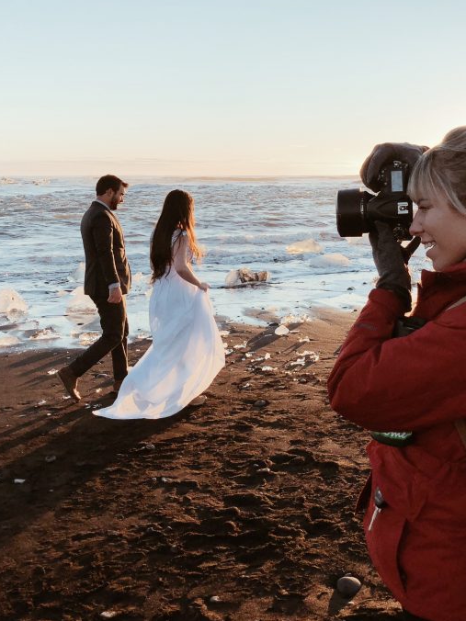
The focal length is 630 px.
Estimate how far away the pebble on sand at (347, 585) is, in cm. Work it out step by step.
Edge pixels: (335, 586), (362, 586)
Actual size ≈ 13.9 cm
Apparent size = 362 − 335 = 27 px
Depth = focal length × actual size / apparent size = 630 × 13.9 / 27 = 324.3 cm
